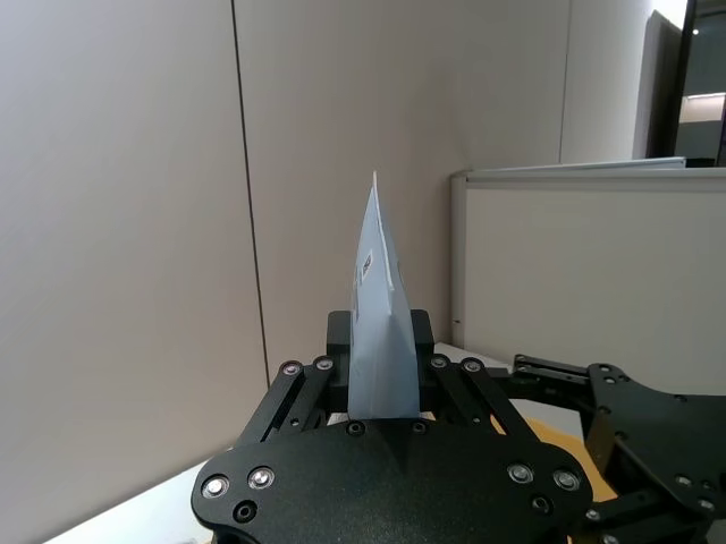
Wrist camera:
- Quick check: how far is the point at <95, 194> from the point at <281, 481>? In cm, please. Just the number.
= 45.2
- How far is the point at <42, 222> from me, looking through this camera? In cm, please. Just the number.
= 43.2
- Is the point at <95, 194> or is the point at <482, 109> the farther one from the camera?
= point at <482, 109>
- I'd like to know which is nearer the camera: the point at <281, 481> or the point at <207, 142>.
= point at <281, 481>
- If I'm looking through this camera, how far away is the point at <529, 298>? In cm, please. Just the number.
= 79.6
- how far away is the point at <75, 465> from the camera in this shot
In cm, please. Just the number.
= 49.3
